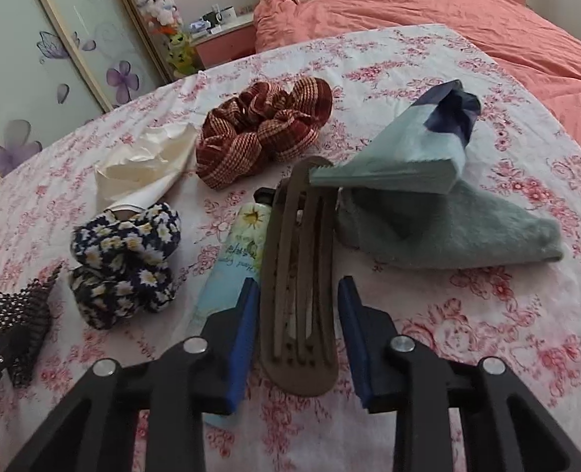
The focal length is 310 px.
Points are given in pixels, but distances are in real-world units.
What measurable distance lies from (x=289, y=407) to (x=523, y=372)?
9.7 centimetres

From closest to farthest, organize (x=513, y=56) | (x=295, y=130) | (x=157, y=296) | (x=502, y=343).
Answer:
(x=502, y=343) < (x=157, y=296) < (x=295, y=130) < (x=513, y=56)

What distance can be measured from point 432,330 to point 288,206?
0.081 meters

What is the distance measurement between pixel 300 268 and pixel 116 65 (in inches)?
77.31

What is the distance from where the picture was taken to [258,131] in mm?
178

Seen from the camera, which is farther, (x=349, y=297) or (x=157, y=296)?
(x=157, y=296)

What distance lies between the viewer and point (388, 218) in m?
0.122

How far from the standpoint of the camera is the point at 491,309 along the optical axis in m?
0.108

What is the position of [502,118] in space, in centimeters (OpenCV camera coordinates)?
(14.9, -8.0, 16.7)

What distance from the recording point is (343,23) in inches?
39.68

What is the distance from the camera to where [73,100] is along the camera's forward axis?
3.612 feet

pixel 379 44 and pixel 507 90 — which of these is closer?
pixel 507 90

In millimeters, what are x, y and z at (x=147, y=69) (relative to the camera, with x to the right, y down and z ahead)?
(-1028, -1160, 1776)

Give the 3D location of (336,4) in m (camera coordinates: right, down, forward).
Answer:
(0.224, -1.146, 1.201)

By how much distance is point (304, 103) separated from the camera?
0.181m

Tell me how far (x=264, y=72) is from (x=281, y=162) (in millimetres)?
156

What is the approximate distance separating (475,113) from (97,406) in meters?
0.198

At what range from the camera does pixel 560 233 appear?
9.9 cm

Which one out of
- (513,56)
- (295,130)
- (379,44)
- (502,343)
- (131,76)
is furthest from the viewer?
(131,76)

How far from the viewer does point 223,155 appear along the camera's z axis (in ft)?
0.567

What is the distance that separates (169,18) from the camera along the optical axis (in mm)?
1525

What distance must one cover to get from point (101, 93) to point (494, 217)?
1.767m
